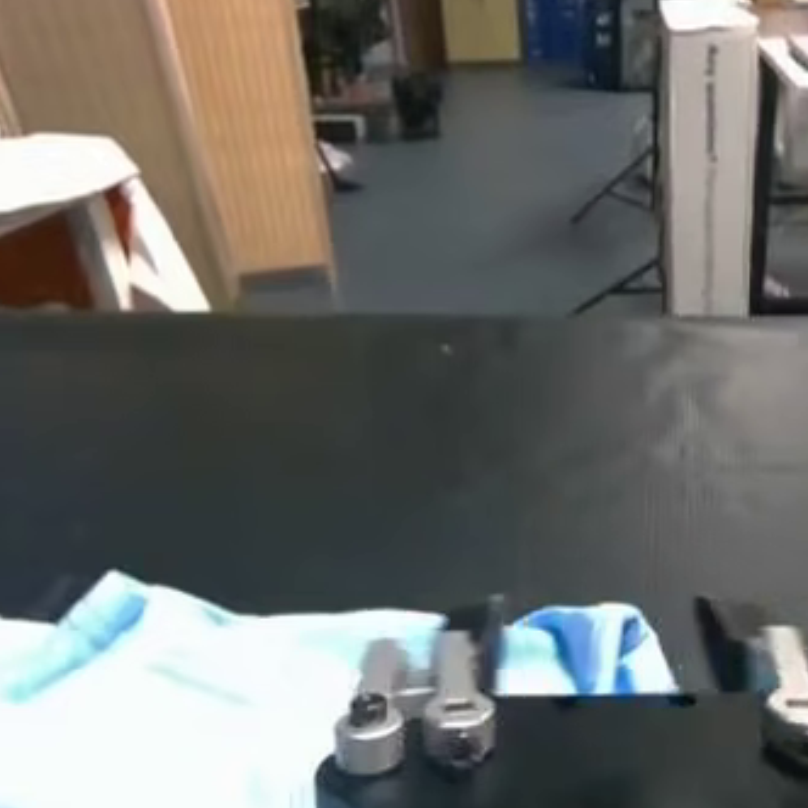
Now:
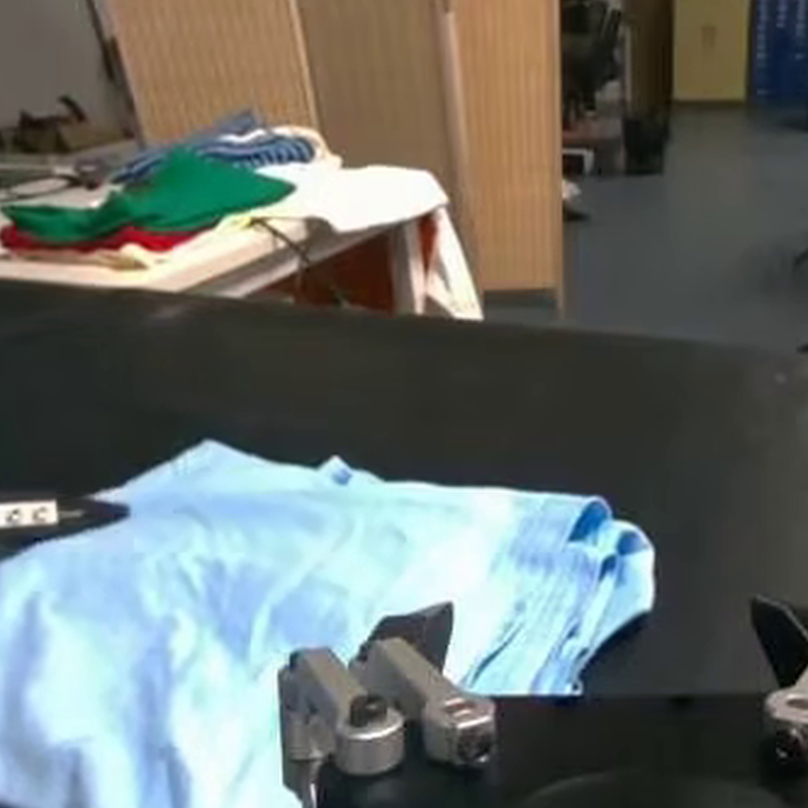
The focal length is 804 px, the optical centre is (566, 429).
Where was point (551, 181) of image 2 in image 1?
[302, 147]
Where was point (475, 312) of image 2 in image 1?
[199, 300]
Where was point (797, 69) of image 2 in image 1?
[567, 27]
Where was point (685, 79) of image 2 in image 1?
[457, 39]
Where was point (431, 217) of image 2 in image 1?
[121, 192]
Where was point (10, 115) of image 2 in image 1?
out of view
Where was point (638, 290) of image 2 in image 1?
[416, 260]
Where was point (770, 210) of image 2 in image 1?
[546, 169]
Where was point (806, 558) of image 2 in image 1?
[423, 579]
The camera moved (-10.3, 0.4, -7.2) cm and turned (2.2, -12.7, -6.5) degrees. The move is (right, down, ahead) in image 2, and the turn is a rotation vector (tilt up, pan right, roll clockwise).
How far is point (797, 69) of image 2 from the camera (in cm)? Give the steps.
In image 1: (567, 27)
Lens distortion: small
With the camera's turn undone = (567, 27) rotated by (-2.2, 12.7, 6.5) degrees = (791, 66)
Disparity in x = 791 − 797 = -6 px, too small to triangulate
Estimated depth ≈ 726.1 cm
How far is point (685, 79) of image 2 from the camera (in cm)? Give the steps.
In image 1: (457, 39)
Lens distortion: small
With the camera's turn undone = (457, 39) rotated by (-2.2, 12.7, 6.5) degrees = (678, 77)
Disparity in x = 678 − 685 = -7 px, too small to triangulate
Estimated depth ≈ 771.3 cm
